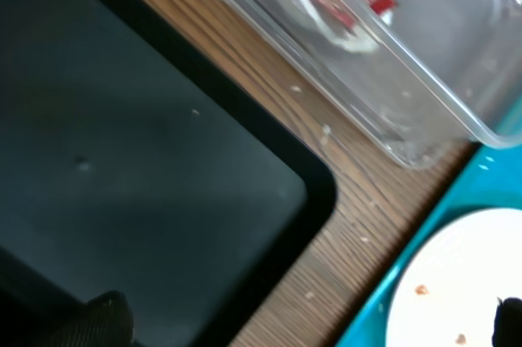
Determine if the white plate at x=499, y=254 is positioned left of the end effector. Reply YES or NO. NO.
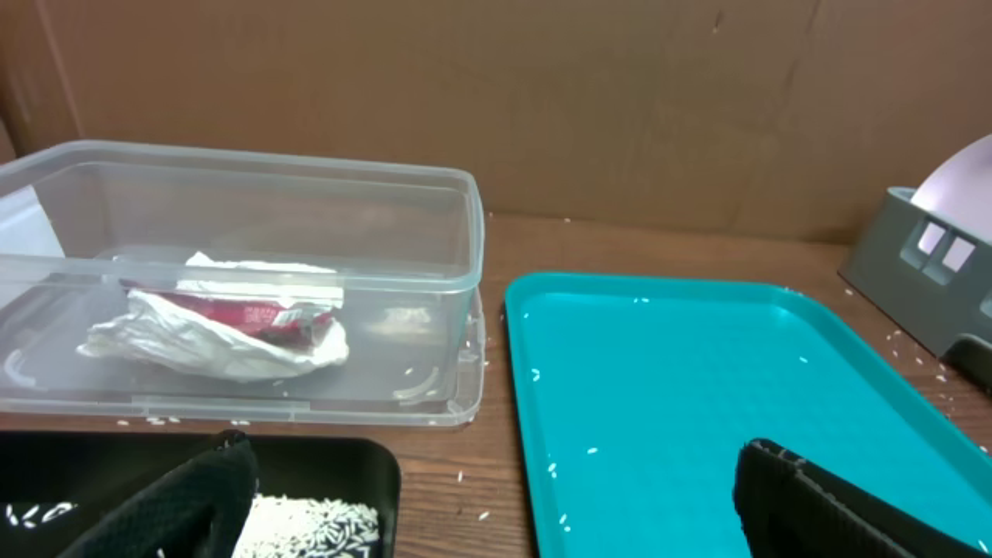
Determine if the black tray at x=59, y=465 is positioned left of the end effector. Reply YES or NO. YES.
